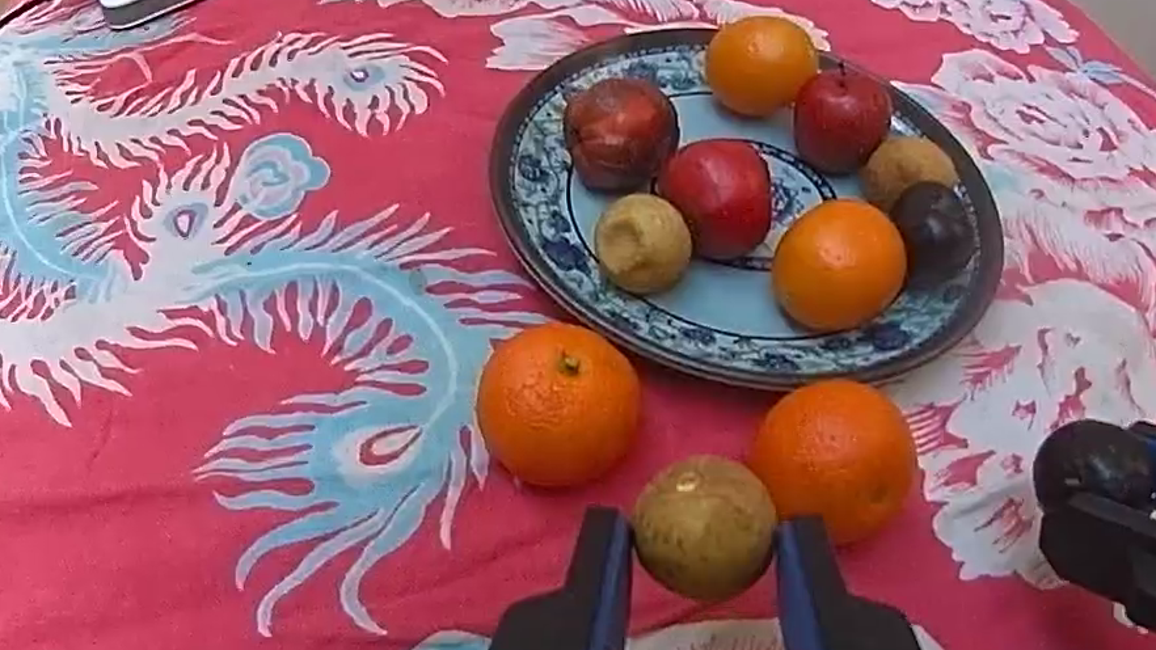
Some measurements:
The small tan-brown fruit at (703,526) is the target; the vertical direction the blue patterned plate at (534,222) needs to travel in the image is down.
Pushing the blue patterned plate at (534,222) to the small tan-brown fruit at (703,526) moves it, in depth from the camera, closer
